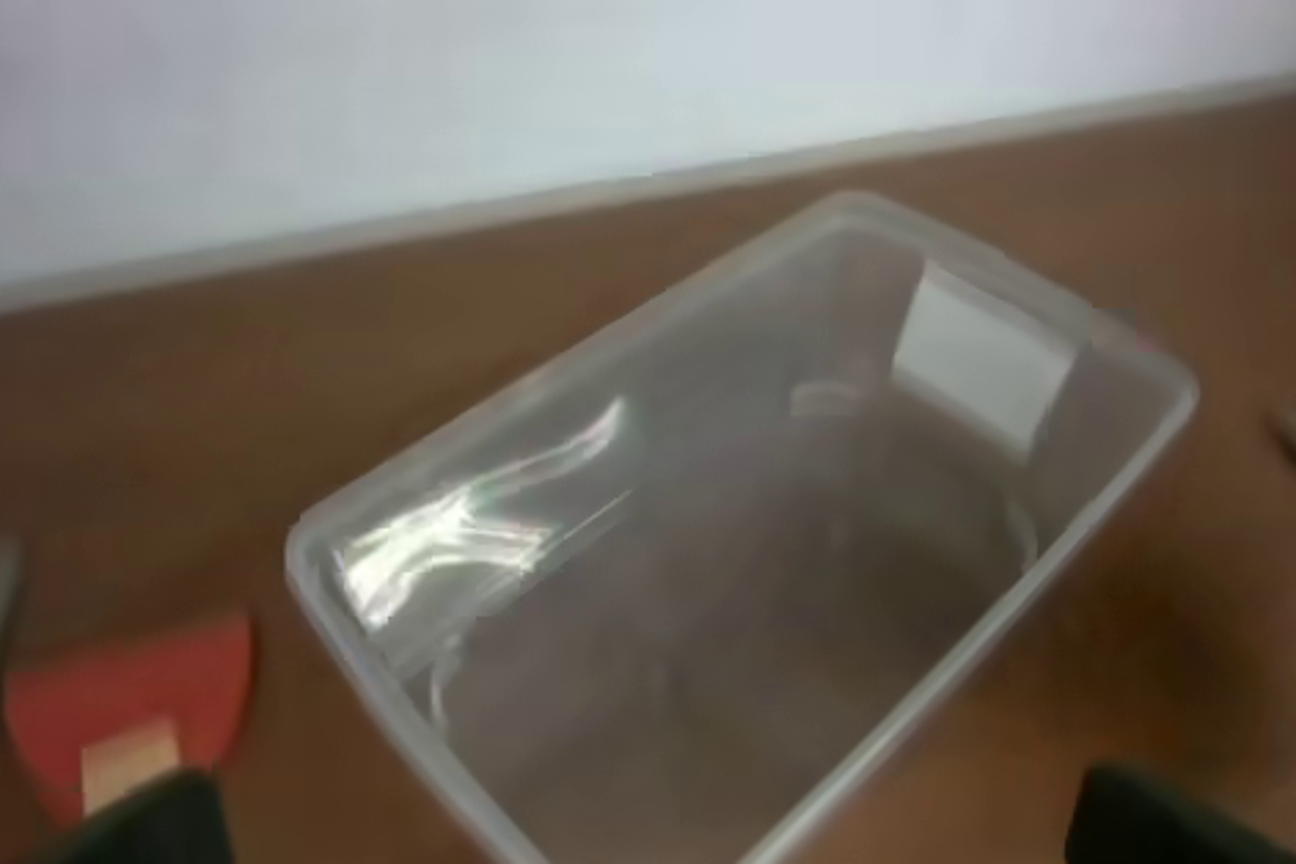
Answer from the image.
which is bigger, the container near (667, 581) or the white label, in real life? the container
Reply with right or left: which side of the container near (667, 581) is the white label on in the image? right
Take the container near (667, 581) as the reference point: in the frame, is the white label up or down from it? up
